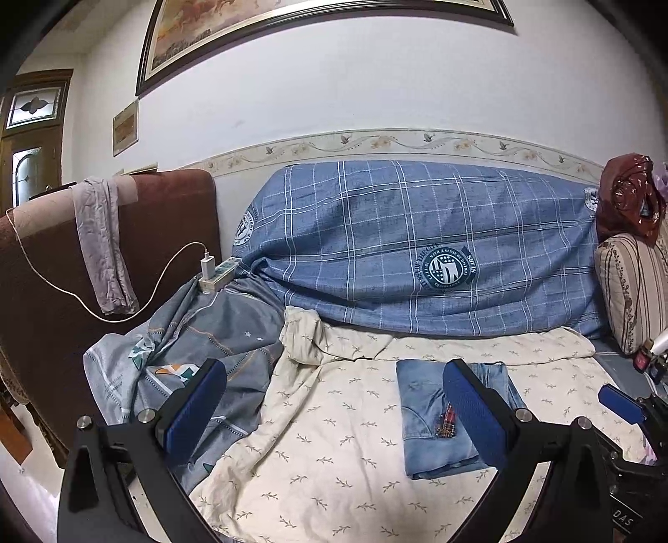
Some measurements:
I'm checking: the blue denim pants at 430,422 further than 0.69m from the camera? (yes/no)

no

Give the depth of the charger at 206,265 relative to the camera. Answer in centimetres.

approx. 61.1cm

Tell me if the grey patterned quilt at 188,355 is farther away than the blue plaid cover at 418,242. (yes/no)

no

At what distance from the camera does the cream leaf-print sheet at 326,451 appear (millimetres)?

approx. 342mm

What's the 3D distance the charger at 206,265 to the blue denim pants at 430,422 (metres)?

approx. 0.610m

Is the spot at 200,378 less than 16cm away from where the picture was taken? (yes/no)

yes

